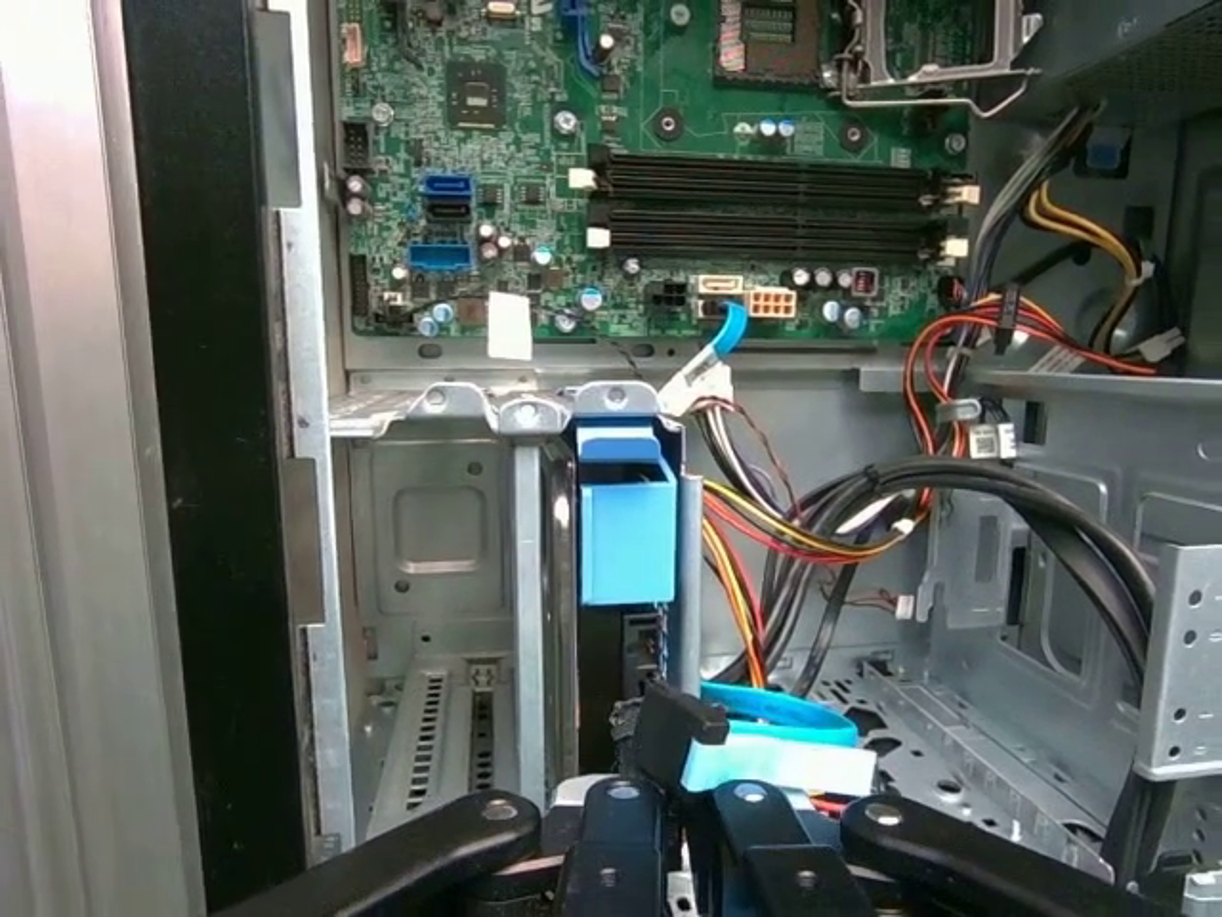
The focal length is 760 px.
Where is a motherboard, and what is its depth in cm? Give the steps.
Position in the image: (625, 163)
Edge pixels: (340, 170), (963, 170)
Apparent size = 963 - 340 = 623 px
Actual size ~ 24.4 cm
Distance from the camera = focal length * actual size / apparent size = 760 * 24.4 / 623 = 29.8 cm
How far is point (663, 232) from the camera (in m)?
0.288
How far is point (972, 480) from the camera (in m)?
0.258
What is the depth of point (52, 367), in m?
0.283
